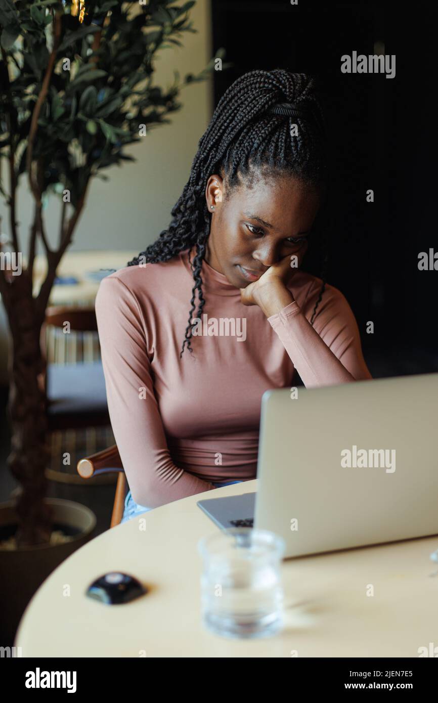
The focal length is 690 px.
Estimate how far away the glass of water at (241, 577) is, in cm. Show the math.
Opposite edges: (243, 530), (243, 639)
Actual size ≈ 10.8 cm
Apparent size = 639 − 530 = 109 px
Distance = focal length × actual size / apparent size = 690 × 10.8 / 109 = 68.4 cm
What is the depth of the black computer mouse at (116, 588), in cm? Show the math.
Opposite edges: (85, 591), (147, 591)
Actual size ≈ 6.6 cm
Apparent size = 147 − 85 = 62 px
Distance = focal length × actual size / apparent size = 690 × 6.6 / 62 = 73.5 cm
